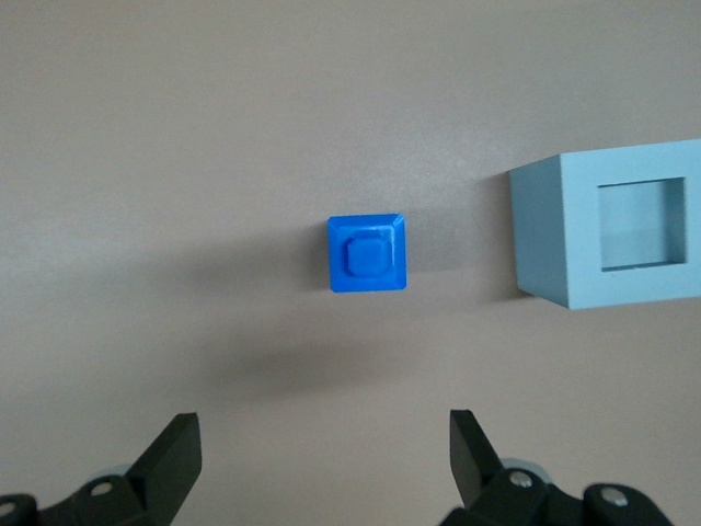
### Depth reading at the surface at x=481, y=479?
About 4.1 inches

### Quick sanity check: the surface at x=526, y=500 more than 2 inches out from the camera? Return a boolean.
True

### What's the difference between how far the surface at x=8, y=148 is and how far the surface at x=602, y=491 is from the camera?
About 8.4 inches

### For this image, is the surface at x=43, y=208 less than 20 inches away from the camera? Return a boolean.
True

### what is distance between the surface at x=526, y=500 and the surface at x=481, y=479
About 0.6 inches

